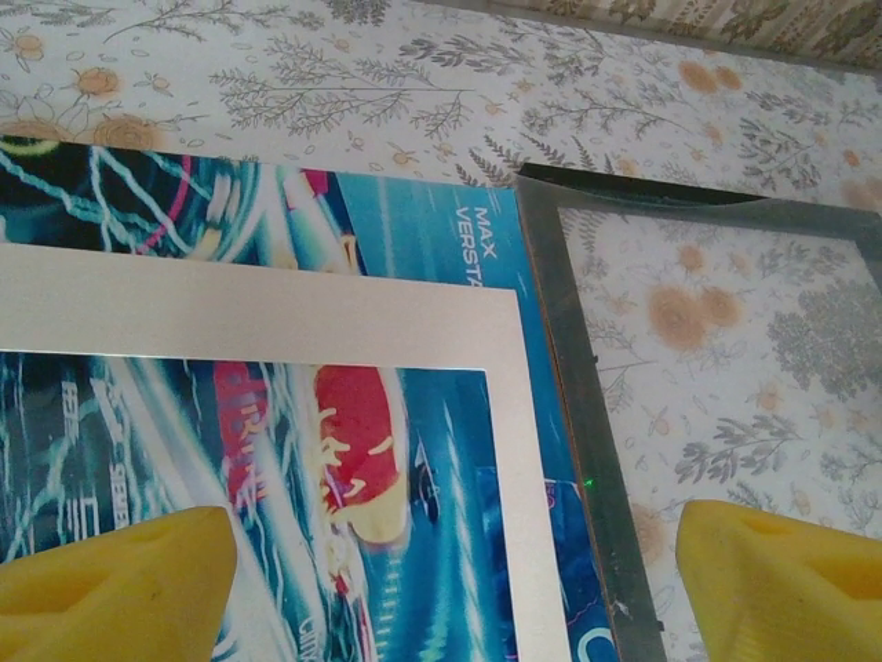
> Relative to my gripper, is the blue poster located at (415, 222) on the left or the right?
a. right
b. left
b.
